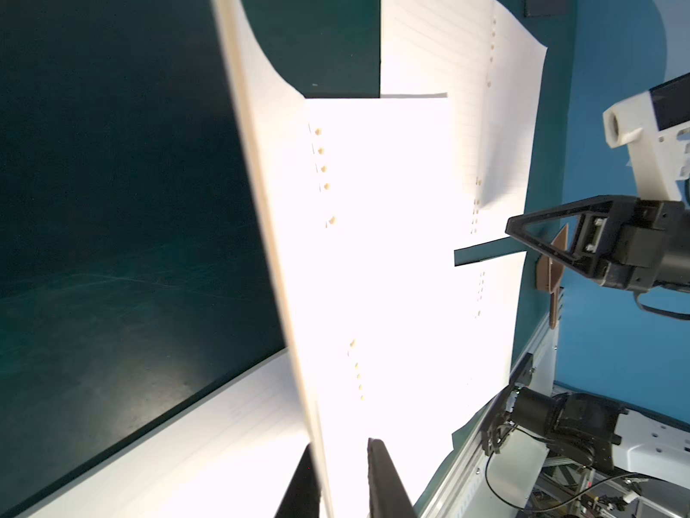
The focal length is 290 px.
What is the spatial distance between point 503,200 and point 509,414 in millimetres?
358

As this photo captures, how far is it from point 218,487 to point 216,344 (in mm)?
82

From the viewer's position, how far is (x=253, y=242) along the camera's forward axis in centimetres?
15.5

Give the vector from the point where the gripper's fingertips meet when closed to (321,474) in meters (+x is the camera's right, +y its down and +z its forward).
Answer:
(-0.017, 0.078, 0.092)

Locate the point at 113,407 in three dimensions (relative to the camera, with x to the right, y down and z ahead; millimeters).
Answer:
(-101, 61, 124)

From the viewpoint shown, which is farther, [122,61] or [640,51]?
[640,51]

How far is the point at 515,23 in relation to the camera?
0.295 m

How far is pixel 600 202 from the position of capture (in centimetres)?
24.2

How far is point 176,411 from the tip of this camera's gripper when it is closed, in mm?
100

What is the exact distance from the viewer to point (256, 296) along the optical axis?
161 millimetres

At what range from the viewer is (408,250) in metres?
0.232

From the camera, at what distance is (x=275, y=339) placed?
0.566 feet

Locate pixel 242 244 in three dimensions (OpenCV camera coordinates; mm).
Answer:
(-54, -6, 151)

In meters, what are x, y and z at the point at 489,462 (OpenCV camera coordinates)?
(0.255, 0.336, 0.491)

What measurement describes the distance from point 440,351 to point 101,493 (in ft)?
0.882

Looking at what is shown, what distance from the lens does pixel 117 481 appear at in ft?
0.422

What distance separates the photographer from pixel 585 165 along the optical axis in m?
0.493

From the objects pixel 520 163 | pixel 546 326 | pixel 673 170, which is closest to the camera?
pixel 673 170

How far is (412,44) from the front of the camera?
0.207 meters

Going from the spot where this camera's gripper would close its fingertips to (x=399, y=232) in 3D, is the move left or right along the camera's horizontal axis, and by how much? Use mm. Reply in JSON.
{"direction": "right", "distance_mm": 41}

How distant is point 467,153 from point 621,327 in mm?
595

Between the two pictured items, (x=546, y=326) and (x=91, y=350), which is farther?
(x=546, y=326)

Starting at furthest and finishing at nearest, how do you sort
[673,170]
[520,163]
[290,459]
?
[520,163] > [673,170] > [290,459]

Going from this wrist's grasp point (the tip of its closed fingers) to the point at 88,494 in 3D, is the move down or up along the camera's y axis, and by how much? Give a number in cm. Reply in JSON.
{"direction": "down", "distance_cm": 4.1}

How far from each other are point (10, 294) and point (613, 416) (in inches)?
24.34

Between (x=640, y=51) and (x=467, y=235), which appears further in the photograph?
(x=640, y=51)

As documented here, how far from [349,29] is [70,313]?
19.2 cm
